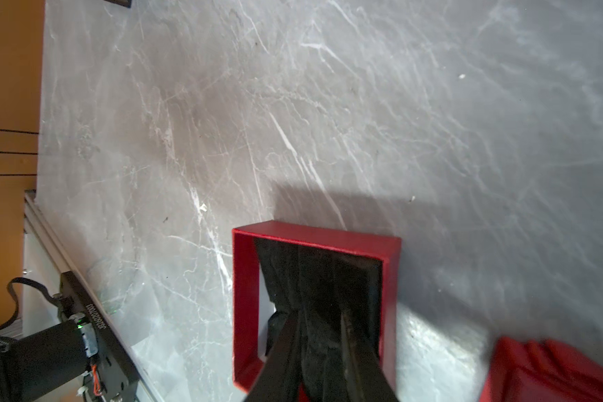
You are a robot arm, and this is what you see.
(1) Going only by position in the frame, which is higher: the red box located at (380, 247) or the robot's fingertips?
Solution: The red box located at (380, 247)
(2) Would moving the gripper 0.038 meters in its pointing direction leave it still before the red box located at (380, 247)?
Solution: Nope
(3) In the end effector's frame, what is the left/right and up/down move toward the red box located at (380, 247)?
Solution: 25 millimeters right, 23 millimeters up
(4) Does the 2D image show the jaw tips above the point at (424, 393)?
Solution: Yep
